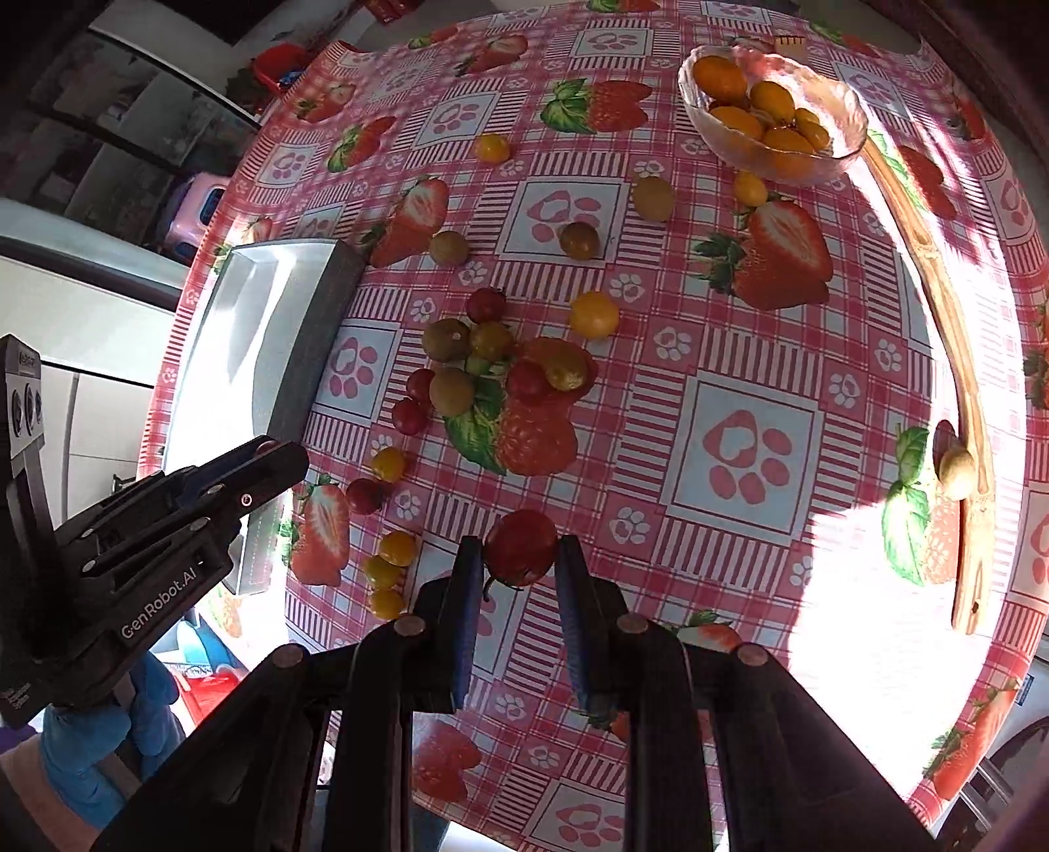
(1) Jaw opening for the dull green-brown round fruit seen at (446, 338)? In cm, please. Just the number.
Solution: 2.7
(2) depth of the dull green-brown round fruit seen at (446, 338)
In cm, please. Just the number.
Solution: 21.2
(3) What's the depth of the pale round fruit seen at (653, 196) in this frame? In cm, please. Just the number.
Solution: 17.7
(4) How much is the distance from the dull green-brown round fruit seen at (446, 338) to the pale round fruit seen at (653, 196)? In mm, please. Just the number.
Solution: 139
